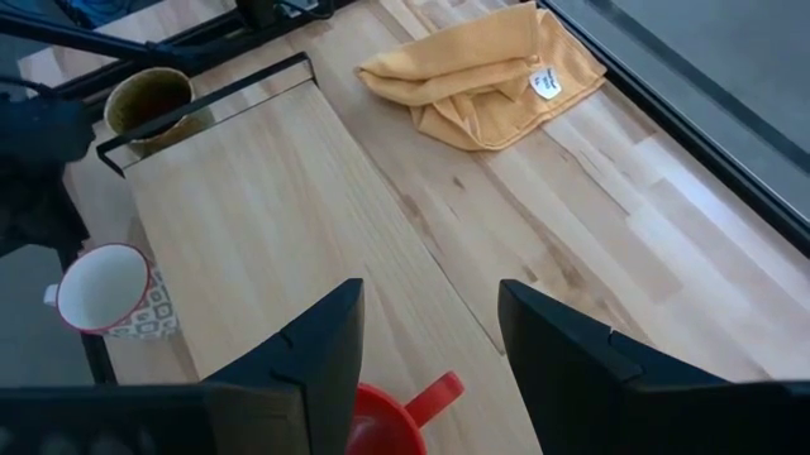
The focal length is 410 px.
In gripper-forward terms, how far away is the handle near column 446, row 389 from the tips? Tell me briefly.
About 3.1 inches.

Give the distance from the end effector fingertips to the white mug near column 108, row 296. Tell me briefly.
15.4 inches from the fingertips.

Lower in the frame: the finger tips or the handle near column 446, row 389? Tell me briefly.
The handle near column 446, row 389 is lower in the frame.

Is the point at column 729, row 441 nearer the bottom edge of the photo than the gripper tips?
Yes.

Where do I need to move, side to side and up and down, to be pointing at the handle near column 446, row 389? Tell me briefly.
0.5 inches right and 4.1 inches down should do it.

